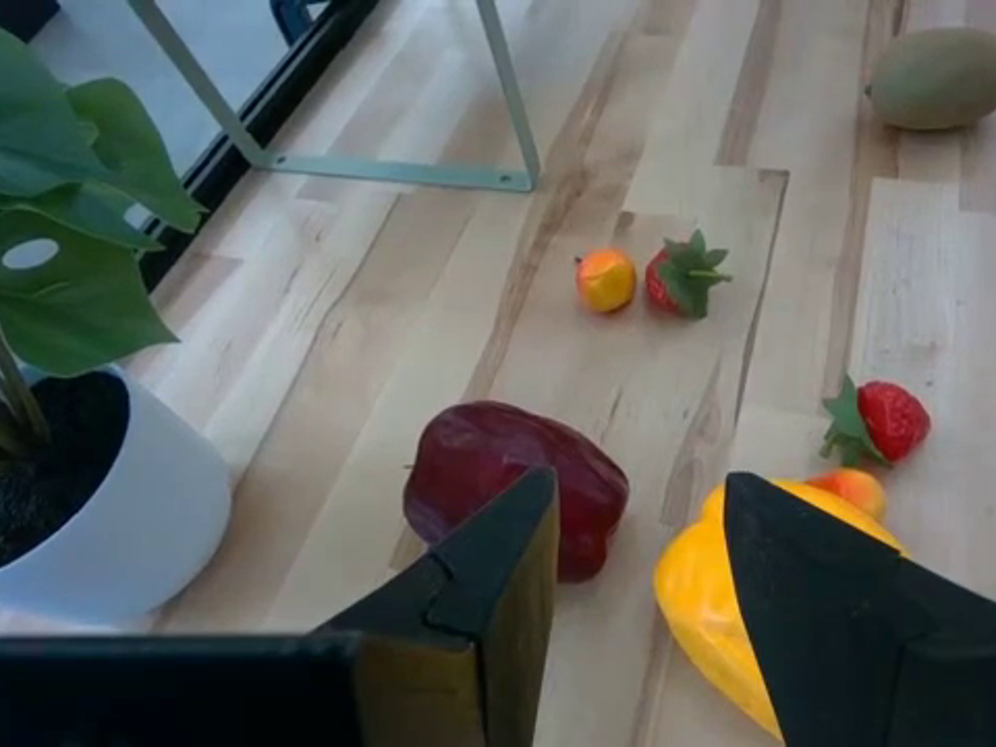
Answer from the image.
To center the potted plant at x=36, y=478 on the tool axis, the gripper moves 213 mm left and 63 mm down.
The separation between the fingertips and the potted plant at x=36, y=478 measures 253 mm.
